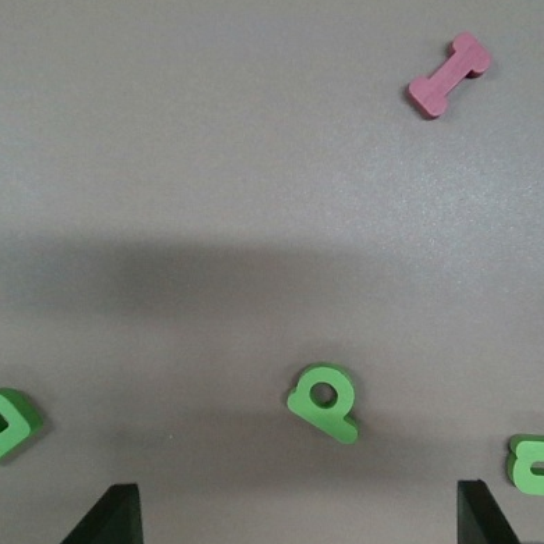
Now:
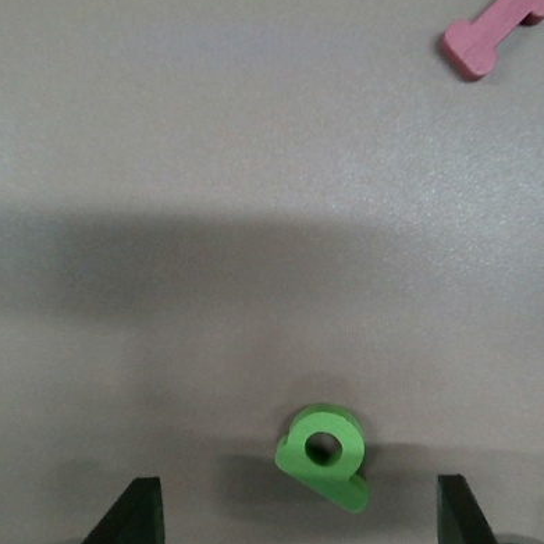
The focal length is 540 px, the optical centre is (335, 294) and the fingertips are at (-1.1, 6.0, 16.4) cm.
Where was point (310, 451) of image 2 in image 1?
[313, 397]
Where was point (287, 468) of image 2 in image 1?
[296, 410]
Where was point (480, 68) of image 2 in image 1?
[436, 111]
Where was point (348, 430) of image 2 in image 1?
[342, 381]
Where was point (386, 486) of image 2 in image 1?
[371, 425]
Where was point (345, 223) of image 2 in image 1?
[338, 226]
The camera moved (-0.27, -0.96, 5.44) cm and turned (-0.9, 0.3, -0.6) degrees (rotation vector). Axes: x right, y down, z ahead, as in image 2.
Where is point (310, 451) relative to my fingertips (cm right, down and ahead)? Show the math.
In image 1: (313, 397)
Lens distortion: small
Without the rotation = (313, 397) rotated by (0.9, -0.3, 0.6) degrees = (309, 388)
Shift in y = 388 - 451 = -63 px
Pixels from centre = 388 - 294 = 94 px
Depth = (focal length × move down - pixels from centre × move ahead) / shift = (540 × (-0.96) - 94 × 5.44) / (-63) = (-518.4 - 511.36) / (-63) = -1029.76 / (-63) = 16.3 cm
Right of the camera = (x - centre x) × depth / focal length = (310 - 335) × 16.3 / 540 = -0.8 cm
Down from the camera = (y - centre y) × depth / focal length = (451 - 294) × 16.3 / 540 = 4.7 cm
Offset = (right, down, depth) - fingertips = (-0.8, 4.7, 16.3) - (-1.1, 6.0, 16.4) = (0.3, -1.3, -0.1) cm
Between the fingers? maybe
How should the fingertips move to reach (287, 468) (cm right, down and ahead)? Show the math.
In image 1: (296, 410)
Lens distortion: small
Without the rotation = (296, 410) rotated by (0.9, -0.3, 0.6) degrees = (292, 401)
Shift in y = 401 - 468 = -67 px
Pixels from centre = 401 - 294 = 107 px
Depth = (focal length × move down - pixels from centre × move ahead) / shift = (540 × (-0.96) - 107 × 5.44) / (-67) = (-518.4 - 582.08) / (-67) = -1100.48 / (-67) = 16.4 cm
Right of the camera = (x - centre x) × depth / focal length = (287 - 335) × 16.4 / 540 = -1.5 cm
Down from the camera = (y - centre y) × depth / focal length = (468 - 294) × 16.4 / 540 = 5.3 cm
Offset = (right, down, depth) - fingertips = (-1.5, 5.3, 16.4) - (-1.1, 6.0, 16.4) = (-0.4, -0.7, 0.0) cm
Between the fingers? yes
